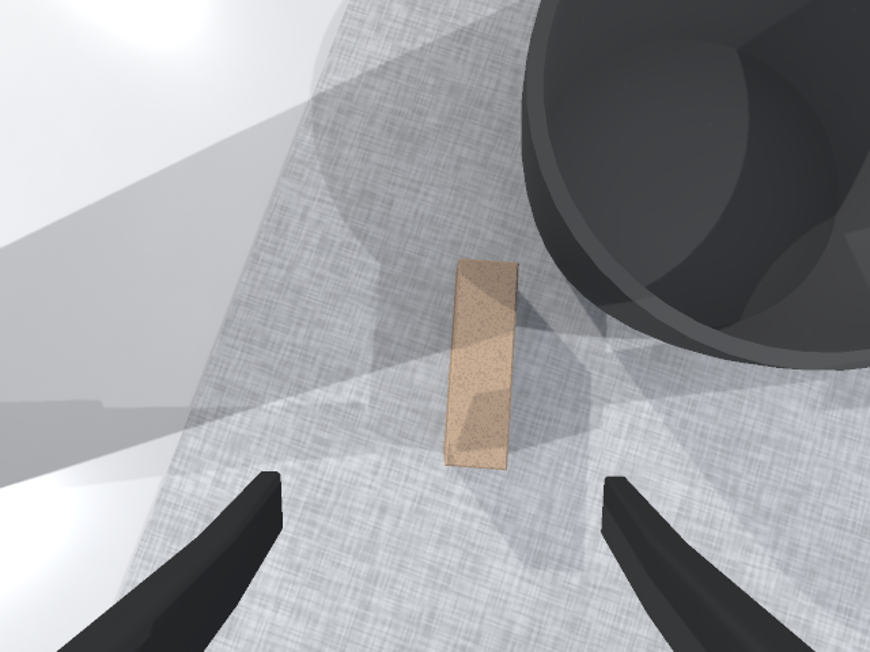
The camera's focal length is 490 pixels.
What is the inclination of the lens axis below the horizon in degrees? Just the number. 85
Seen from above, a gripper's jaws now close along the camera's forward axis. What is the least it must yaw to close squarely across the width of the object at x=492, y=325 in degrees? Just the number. 86
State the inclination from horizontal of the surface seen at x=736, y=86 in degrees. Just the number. 0
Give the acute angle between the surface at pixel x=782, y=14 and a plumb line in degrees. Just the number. 15
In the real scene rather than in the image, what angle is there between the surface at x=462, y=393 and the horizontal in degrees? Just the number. 0
